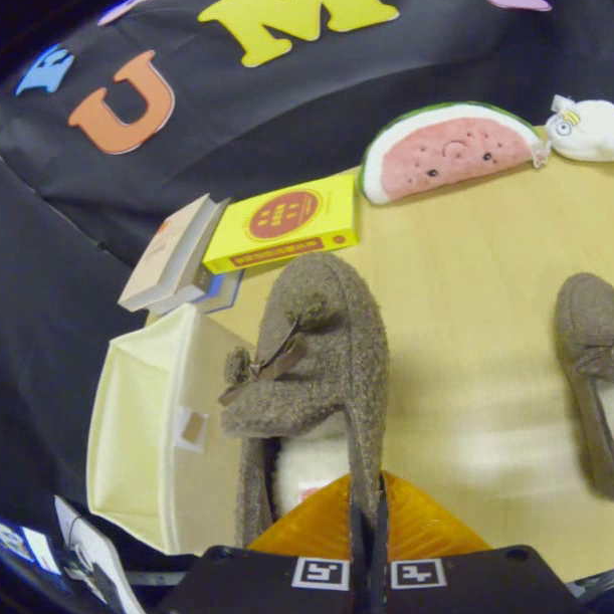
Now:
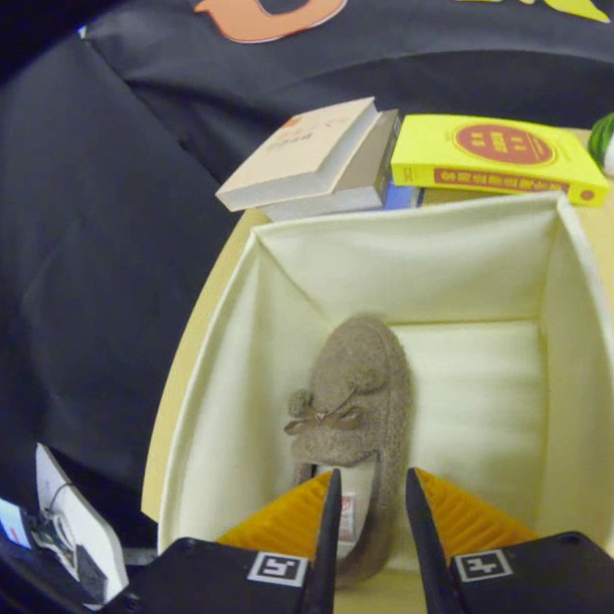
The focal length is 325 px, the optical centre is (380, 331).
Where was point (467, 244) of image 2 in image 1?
[177, 337]
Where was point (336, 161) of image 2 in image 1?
[172, 270]
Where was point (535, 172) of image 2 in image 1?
[293, 237]
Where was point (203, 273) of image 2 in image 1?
hidden
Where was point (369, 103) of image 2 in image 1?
[204, 200]
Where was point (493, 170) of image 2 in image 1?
[265, 247]
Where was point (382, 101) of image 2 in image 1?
[222, 190]
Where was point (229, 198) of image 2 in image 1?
[126, 304]
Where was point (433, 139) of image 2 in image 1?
[233, 230]
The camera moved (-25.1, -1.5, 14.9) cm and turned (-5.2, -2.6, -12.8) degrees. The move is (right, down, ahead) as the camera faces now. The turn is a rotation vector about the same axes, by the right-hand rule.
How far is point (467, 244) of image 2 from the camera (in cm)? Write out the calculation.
In image 1: (177, 337)
Lens distortion: too large to triangulate
Estimated depth: about 16.8 cm
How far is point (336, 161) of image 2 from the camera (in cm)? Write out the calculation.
In image 1: (172, 270)
Lens distortion: too large to triangulate
Estimated depth: about 32.8 cm
